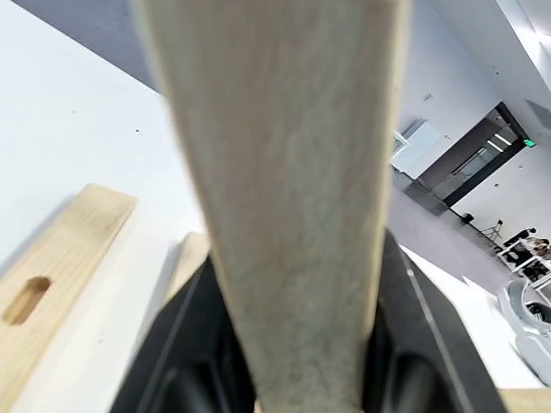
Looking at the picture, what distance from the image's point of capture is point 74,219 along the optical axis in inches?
9.15

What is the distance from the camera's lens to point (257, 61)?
0.041 metres

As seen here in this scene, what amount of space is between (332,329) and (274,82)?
0.142 ft

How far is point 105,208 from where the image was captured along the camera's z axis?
0.837ft

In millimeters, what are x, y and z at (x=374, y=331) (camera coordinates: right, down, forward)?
(19, 23, 56)

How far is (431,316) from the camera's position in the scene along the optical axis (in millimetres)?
54

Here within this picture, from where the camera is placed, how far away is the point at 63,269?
20.0 centimetres

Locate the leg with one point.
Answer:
(283, 186)

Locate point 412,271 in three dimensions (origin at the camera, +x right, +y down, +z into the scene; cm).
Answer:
(2.9, 1.4, 6.2)

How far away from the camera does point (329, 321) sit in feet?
0.181

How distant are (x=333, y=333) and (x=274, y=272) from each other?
0.016m

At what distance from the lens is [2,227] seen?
0.207m

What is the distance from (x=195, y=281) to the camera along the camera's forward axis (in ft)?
0.208

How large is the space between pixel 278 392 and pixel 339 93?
58mm
